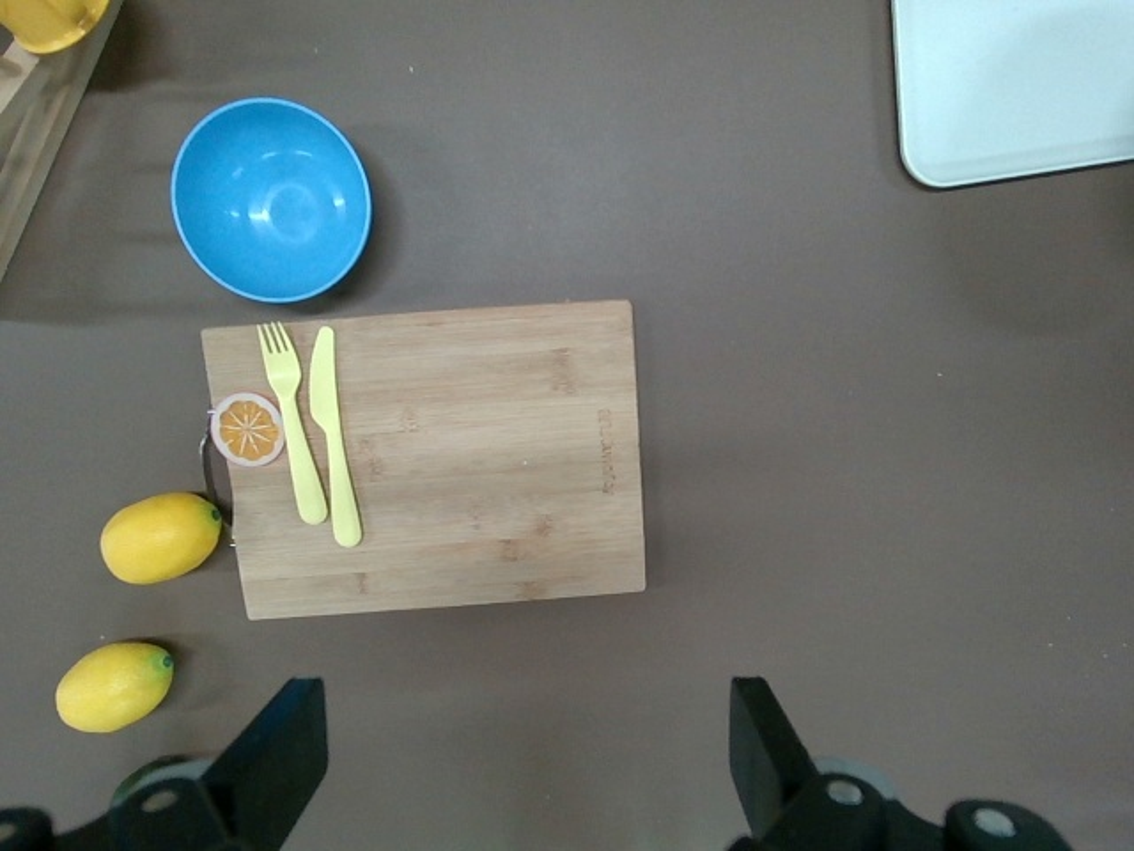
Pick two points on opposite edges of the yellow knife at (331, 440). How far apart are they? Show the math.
Physical span ≈ 16.8 cm
Opposite edges: (317, 335), (347, 547)
Span in the image = √((347 - 317)² + (547 - 335)²) = 214 px
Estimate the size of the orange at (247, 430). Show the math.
Physical span ≈ 5.7 cm
Opposite edges: (247, 392), (247, 465)
Span in the image = 465 - 392 = 73 px
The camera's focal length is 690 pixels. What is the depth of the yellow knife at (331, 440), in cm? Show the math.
Distance from the camera = focal length × physical span / span in the image = 690 × 16.8 / 214 = 54.2 cm
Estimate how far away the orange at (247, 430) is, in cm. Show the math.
Distance from the camera = focal length × physical span / span in the image = 690 × 5.7 / 73 = 53.9 cm
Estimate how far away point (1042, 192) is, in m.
0.538
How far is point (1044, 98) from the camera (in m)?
0.525
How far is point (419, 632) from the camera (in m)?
0.578
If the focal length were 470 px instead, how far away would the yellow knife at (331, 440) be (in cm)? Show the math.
Distance from the camera = focal length × physical span / span in the image = 470 × 16.8 / 214 = 36.9 cm
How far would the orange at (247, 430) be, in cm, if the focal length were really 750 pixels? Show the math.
Distance from the camera = focal length × physical span / span in the image = 750 × 5.7 / 73 = 58.6 cm
